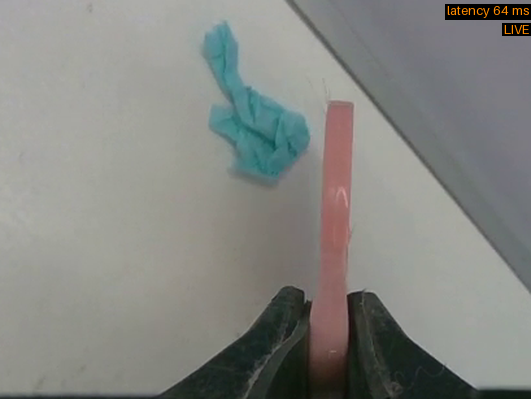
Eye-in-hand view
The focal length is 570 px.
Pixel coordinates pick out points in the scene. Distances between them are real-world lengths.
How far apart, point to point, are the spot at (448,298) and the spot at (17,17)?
297 millimeters
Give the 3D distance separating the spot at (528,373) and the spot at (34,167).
363 millimeters
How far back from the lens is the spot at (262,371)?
87 millimeters
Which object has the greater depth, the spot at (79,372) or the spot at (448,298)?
The spot at (448,298)
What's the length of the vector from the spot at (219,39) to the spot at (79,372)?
182 millimeters
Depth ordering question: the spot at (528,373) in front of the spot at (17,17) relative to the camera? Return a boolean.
False
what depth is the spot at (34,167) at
271 millimeters
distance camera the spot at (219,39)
313 millimeters
